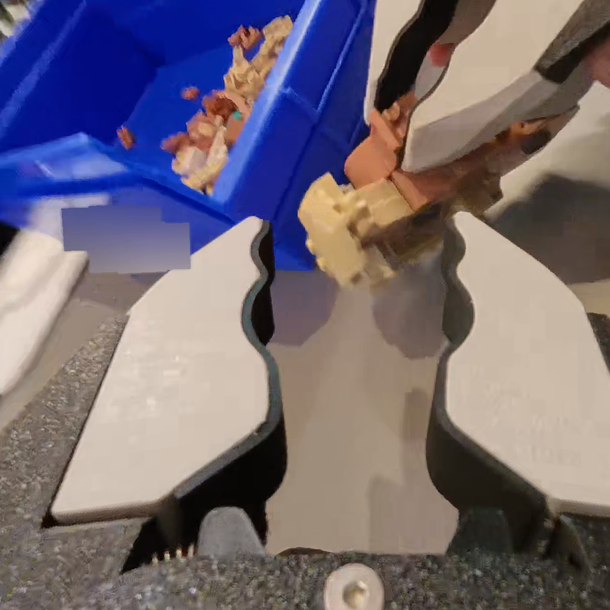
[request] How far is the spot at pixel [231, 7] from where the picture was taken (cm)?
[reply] ~36 centimeters.
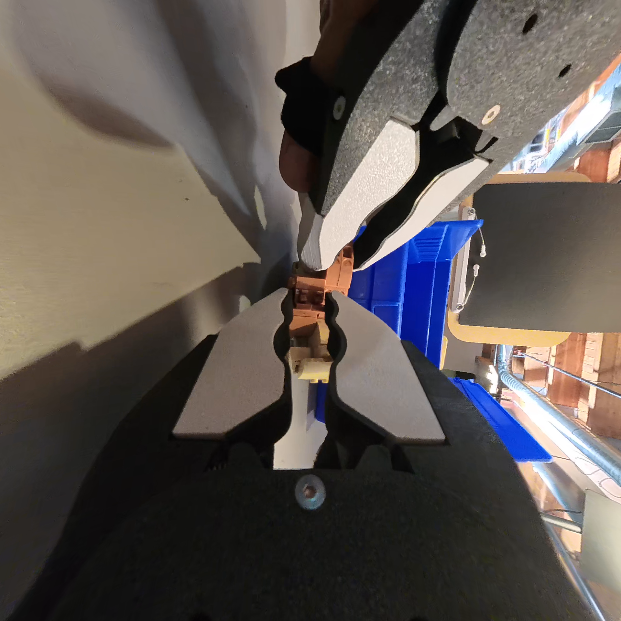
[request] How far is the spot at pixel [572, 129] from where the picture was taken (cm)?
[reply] ~360 centimeters.
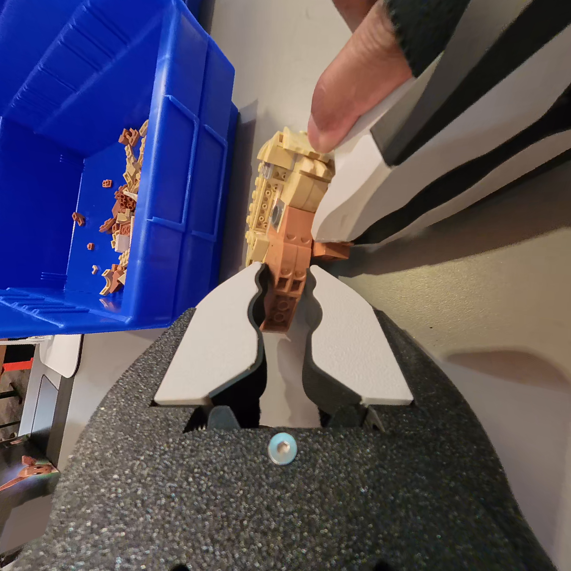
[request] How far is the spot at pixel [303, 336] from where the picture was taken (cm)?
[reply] ~16 centimeters.
